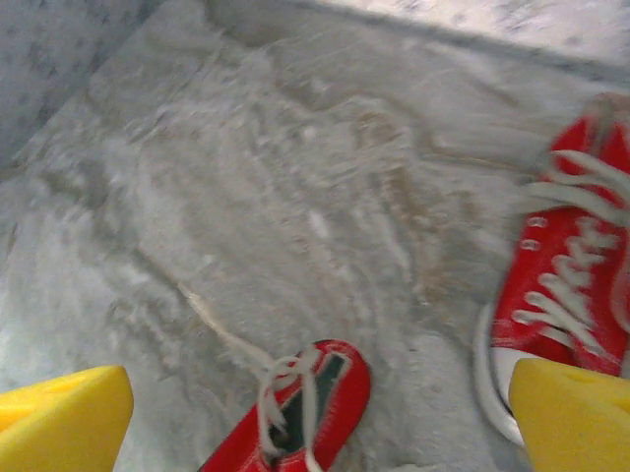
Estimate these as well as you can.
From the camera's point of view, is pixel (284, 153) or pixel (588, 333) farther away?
Pixel (284, 153)
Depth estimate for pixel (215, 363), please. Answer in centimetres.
Around 33cm
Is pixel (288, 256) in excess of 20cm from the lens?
Yes
